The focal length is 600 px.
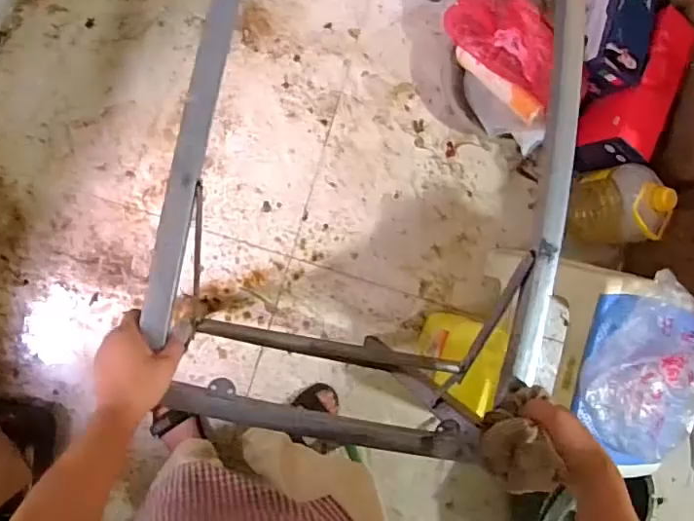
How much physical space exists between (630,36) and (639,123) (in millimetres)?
180

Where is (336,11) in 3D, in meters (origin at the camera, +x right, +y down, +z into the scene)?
(-0.010, -0.553, 1.253)

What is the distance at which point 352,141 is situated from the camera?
1.285m

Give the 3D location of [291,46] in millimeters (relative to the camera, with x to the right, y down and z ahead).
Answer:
(-113, -470, 1251)

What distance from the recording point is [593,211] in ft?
4.763

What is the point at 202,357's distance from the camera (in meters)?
1.253

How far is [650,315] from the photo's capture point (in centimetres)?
88.4

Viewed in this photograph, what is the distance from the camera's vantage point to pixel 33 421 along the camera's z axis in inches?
45.12

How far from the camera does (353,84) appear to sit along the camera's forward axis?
127.5 centimetres

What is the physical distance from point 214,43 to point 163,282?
242mm

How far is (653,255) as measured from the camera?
1.216 meters

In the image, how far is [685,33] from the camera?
114.5 centimetres

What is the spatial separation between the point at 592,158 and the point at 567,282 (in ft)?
1.325

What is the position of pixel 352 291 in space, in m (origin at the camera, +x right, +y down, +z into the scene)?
(0.012, 0.067, 1.285)

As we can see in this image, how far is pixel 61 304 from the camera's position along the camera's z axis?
3.879ft
